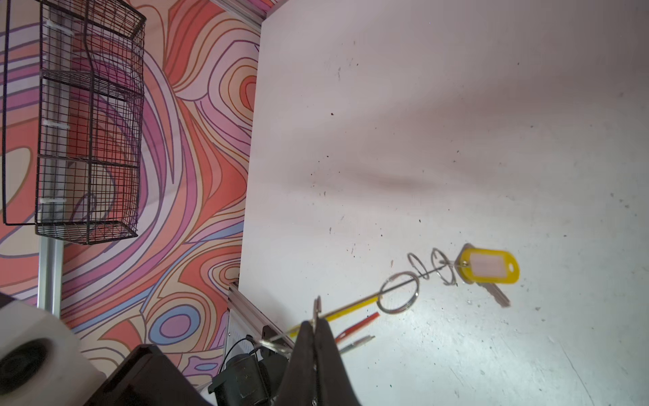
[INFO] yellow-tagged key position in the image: (x=488, y=272)
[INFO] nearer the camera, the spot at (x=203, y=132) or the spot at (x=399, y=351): the spot at (x=399, y=351)
